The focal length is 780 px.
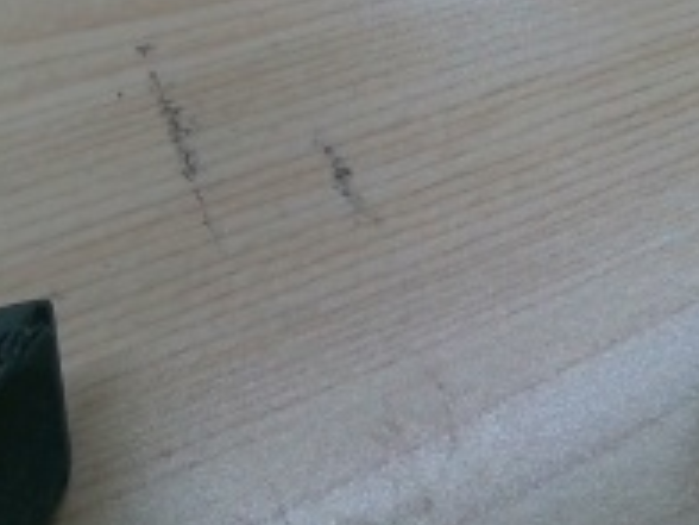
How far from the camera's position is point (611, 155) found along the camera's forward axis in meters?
0.12

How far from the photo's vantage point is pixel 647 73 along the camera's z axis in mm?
129

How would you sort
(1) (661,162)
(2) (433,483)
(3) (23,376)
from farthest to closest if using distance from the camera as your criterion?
1. (1) (661,162)
2. (2) (433,483)
3. (3) (23,376)

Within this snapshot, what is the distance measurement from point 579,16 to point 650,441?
0.244 feet

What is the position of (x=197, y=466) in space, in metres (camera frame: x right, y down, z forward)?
(-0.019, 0.026, 0.098)

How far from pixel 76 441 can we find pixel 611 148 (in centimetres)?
8.9

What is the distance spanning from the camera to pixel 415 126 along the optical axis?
12.4cm

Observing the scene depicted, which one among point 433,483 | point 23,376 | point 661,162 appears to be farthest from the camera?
point 661,162

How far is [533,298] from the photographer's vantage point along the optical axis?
0.357ft

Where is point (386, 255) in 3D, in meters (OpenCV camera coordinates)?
(0.005, -0.001, 0.112)

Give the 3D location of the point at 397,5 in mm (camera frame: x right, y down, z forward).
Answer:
(8, -45, 136)

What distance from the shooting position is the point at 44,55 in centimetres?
13.1

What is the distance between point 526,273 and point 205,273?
4.6 cm

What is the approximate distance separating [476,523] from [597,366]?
0.089 ft

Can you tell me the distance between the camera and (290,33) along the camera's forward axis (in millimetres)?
133

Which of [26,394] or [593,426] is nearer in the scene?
[26,394]

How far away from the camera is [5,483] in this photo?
0.07 metres

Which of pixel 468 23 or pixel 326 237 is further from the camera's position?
pixel 468 23

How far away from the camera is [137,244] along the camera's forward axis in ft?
0.37

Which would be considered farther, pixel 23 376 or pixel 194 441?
pixel 194 441

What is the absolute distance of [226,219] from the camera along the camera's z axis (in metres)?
0.12
